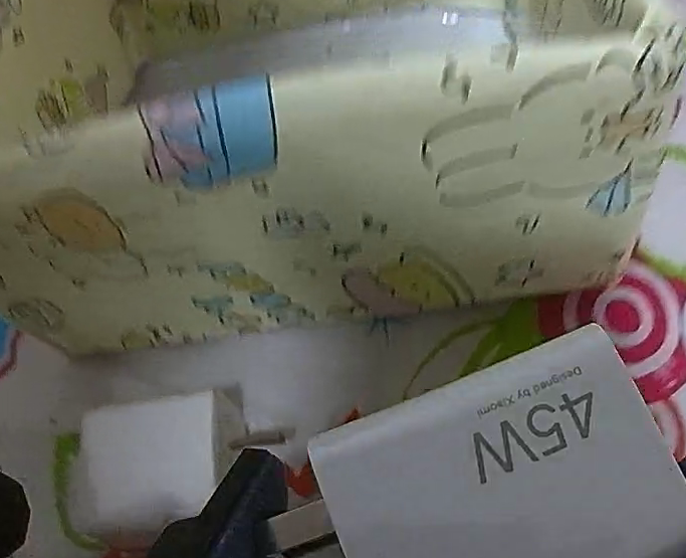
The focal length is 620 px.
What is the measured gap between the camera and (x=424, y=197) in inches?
5.25

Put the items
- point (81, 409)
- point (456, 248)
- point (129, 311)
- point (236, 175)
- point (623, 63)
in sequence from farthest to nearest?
point (81, 409) > point (129, 311) > point (456, 248) > point (236, 175) > point (623, 63)

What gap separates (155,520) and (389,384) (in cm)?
8.0

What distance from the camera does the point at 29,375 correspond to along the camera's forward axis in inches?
8.45

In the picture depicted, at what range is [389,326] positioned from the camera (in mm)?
193

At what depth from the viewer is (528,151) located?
12.2cm

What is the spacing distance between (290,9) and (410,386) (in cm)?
16.7

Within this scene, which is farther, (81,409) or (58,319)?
(81,409)

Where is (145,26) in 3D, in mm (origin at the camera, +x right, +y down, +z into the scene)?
(-93, -111, 253)

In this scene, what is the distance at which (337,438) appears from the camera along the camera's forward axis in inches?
3.99

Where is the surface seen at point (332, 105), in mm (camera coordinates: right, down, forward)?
(-3, -32, 111)

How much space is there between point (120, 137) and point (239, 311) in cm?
7.6

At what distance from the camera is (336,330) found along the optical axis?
0.642 feet

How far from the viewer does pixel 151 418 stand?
16.7cm

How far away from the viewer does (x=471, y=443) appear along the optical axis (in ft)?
0.31

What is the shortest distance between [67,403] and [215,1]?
170 millimetres

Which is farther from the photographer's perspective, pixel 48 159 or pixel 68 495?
pixel 68 495
